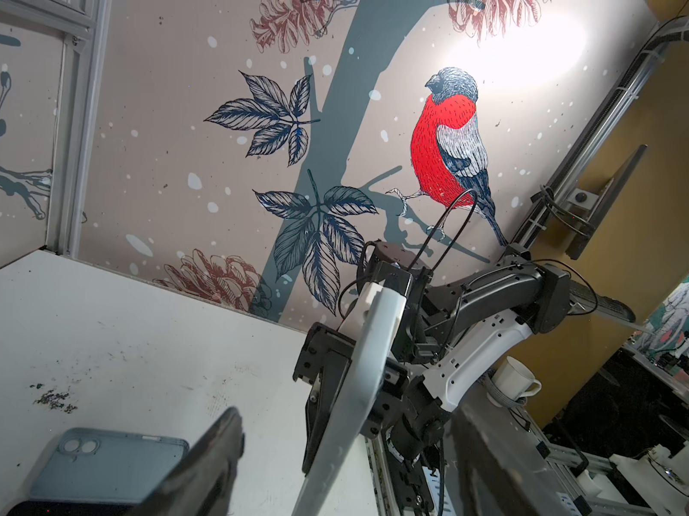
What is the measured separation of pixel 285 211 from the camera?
66.8 centimetres

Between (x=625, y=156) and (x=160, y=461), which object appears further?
(x=625, y=156)

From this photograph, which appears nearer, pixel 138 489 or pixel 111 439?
pixel 138 489

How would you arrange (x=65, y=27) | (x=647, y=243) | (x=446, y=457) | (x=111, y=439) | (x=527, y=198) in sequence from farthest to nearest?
1. (x=647, y=243)
2. (x=527, y=198)
3. (x=446, y=457)
4. (x=65, y=27)
5. (x=111, y=439)

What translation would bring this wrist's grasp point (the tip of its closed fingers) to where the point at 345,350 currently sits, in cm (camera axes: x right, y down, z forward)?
(0.1, 2.8, 16.5)

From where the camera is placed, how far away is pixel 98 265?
687mm

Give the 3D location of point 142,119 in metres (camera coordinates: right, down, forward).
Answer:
(-0.398, -0.256, 0.568)

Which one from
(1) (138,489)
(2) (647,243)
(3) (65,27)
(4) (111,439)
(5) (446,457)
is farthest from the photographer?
(2) (647,243)

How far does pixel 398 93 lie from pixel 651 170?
739 millimetres

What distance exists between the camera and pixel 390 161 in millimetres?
641

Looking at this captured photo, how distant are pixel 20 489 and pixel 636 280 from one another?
4.634ft

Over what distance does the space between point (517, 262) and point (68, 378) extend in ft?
2.284

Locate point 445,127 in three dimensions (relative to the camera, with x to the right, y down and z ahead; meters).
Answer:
(0.218, -0.265, 0.624)

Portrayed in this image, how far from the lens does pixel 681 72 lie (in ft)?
2.196

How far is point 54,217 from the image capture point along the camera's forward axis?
0.605m

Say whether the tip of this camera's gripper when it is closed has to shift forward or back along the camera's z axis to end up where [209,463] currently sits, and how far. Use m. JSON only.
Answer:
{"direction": "back", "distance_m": 0.025}

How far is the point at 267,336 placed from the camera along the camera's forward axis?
2.246 ft

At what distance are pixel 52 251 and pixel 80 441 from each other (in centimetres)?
45.6

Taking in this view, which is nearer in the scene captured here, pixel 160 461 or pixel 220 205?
pixel 160 461

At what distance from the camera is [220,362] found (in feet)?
1.853

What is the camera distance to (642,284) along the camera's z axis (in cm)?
92.5

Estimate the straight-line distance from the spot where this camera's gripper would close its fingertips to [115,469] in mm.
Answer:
440

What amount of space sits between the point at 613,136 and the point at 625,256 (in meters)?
0.362

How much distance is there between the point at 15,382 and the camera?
0.393 meters

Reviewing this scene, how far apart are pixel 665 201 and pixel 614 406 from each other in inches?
44.81

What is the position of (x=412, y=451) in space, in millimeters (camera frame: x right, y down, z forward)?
(124, 329, 535)

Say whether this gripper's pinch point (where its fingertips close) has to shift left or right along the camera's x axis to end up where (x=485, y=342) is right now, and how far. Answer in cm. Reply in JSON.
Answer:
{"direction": "right", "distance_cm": 23.7}
